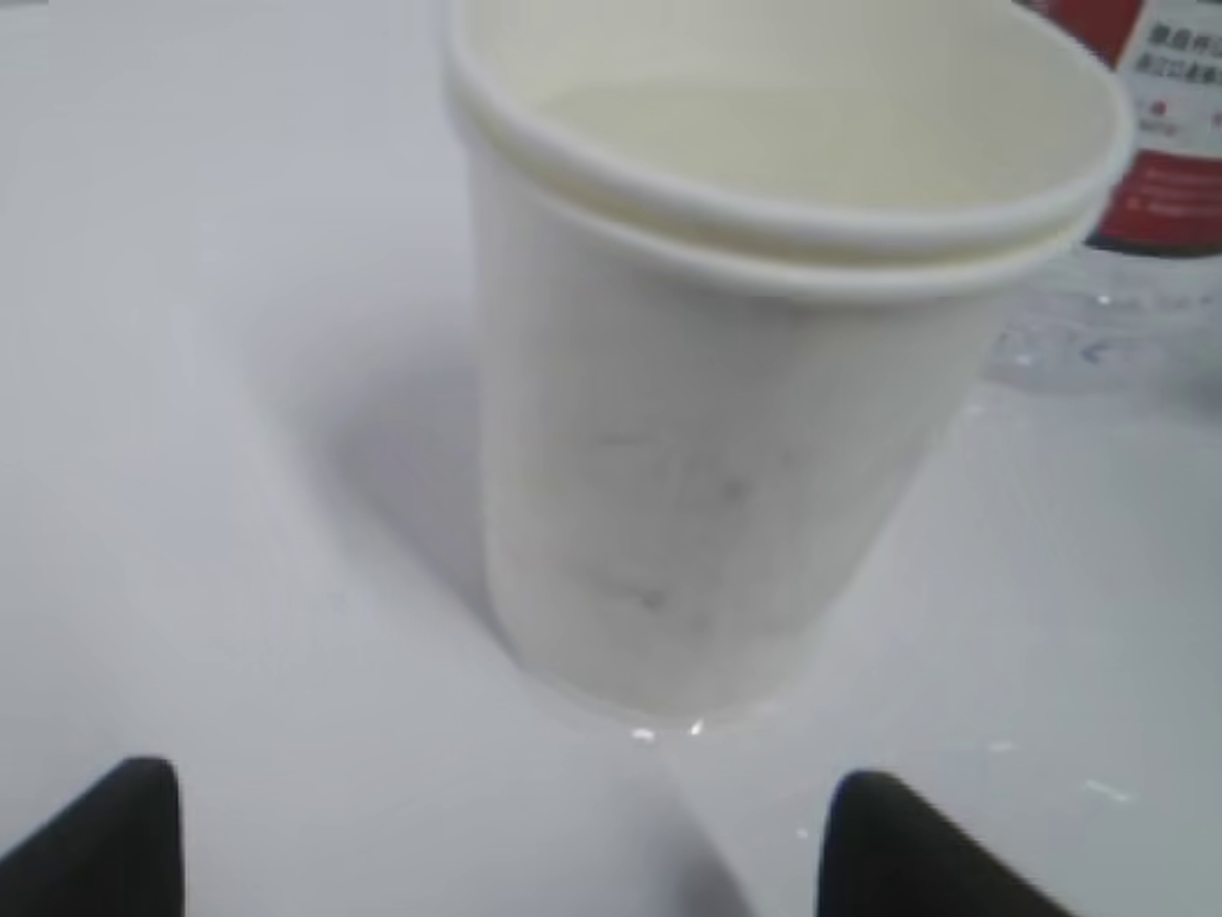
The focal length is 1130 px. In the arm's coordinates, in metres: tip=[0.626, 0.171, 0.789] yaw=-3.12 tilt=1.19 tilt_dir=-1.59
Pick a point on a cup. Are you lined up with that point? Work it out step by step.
Cup: at (769, 373)
Going straight down, the gripper lands at: (496, 910)
Offset right in the image ≈ 0.022 m
Offset up in the image ≈ 0.029 m
Image right, in the arm's axes = (cos(yaw), sin(yaw)) = (cos(-3.12), sin(-3.12)) = (-1.000, -0.022)
Image up, in the arm's axes = (-sin(yaw), cos(yaw)) = (0.022, -1.000)
Move = offset right × image right + offset up × image up = 0.022 × (-1.000, -0.022) + 0.029 × (0.022, -1.000) = (-0.021, -0.029) m
Target = tip + move = (0.626, 0.171) + (-0.021, -0.029) = (0.605, 0.142) m
Distance to move = √((-0.021)² + (-0.029)²) = 0.036 m
Lined up (within 0.02 m)? 0.036 ≥ 0.02, so no
